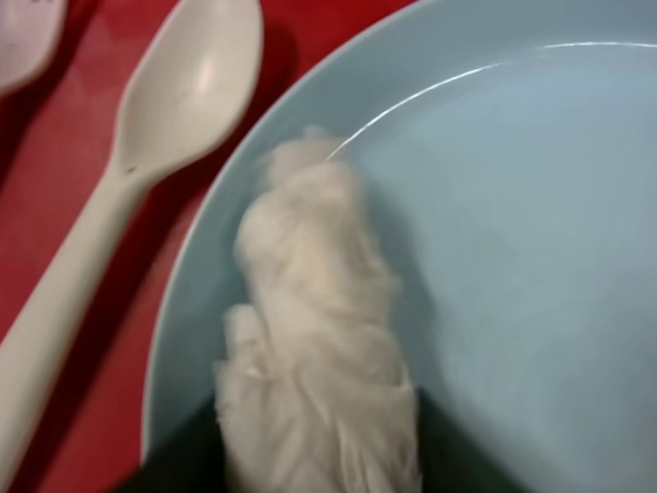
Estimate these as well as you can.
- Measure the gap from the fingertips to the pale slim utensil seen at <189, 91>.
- 3.3 inches
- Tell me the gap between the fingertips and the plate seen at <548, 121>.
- 3.3 inches
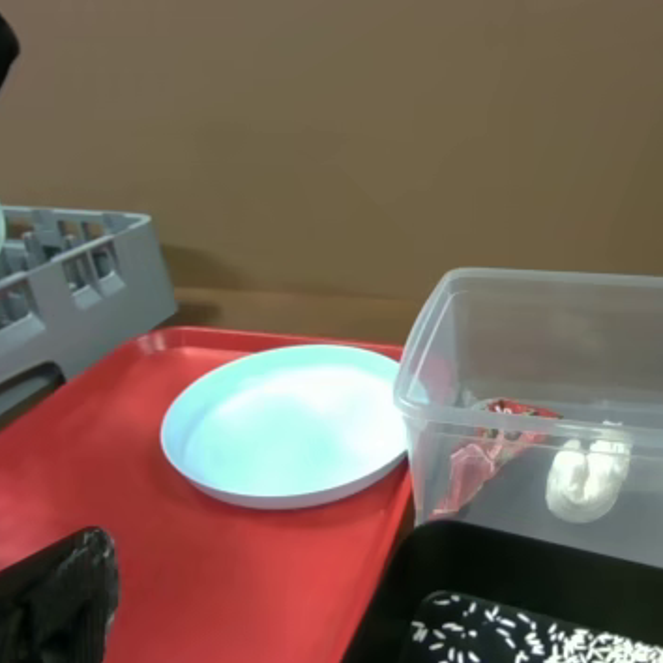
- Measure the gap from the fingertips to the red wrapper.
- 7.6 inches
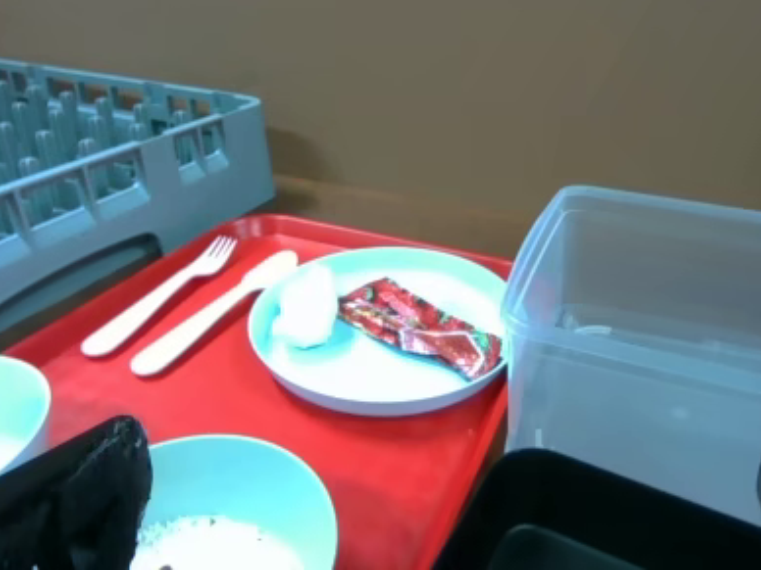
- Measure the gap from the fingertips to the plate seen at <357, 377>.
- 12.3 inches
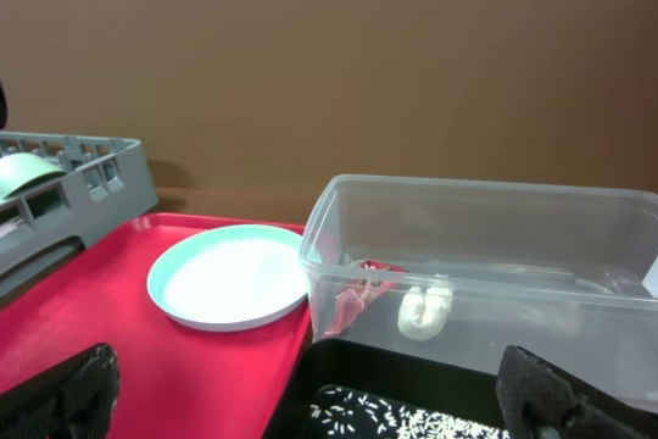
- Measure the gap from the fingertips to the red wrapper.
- 7.5 inches
